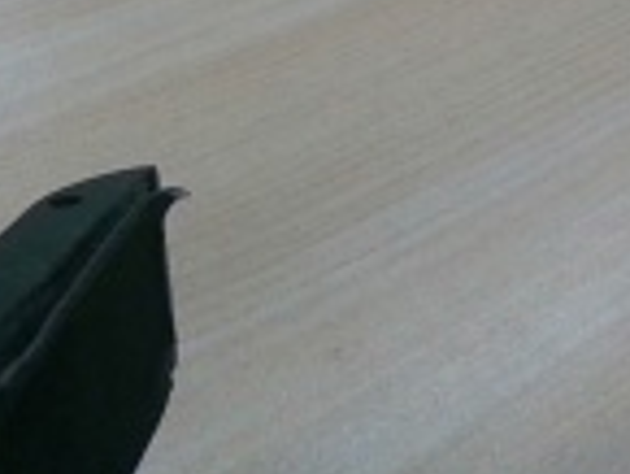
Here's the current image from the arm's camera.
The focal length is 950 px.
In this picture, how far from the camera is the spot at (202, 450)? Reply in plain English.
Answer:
Roughly 129 mm from the viewpoint.
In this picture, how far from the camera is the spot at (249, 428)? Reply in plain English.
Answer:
Roughly 131 mm from the viewpoint.
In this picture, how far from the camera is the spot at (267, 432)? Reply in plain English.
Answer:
Roughly 130 mm from the viewpoint.
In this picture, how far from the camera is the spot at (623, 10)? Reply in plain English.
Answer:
Roughly 179 mm from the viewpoint.
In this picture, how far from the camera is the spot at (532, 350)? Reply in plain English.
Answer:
Roughly 136 mm from the viewpoint.
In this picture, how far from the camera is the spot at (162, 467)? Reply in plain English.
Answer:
Roughly 128 mm from the viewpoint.
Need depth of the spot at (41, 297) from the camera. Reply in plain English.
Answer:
It's about 74 mm away.
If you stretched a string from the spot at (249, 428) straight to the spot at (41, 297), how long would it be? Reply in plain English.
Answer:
About 61 mm, straight-line.
